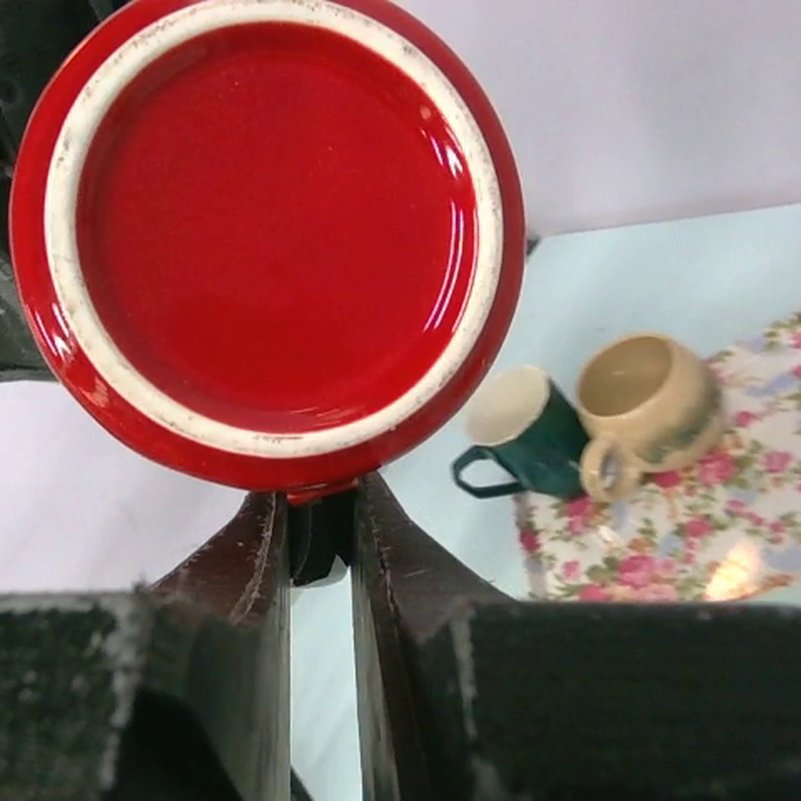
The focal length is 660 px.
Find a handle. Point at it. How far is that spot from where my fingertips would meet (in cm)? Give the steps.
Where the fingertips would meet: pixel (324, 478), depth ≈ 14.9 cm
Handle: pixel (613, 474), depth ≈ 50.4 cm
Forward = object depth − fingertip depth = 50.4 − 14.9 = 35.5 cm
Right of the fingertips ≈ 22.1 cm
Down from the fingertips ≈ 3.8 cm
Distance = √(forward² + right² + down²) = √(35.5² + 22.1² + 3.8²) = 42.0 cm
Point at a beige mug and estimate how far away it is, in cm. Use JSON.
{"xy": [649, 399], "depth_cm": 46.9}
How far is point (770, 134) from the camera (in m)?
0.570
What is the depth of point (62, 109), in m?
0.102
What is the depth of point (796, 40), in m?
0.495
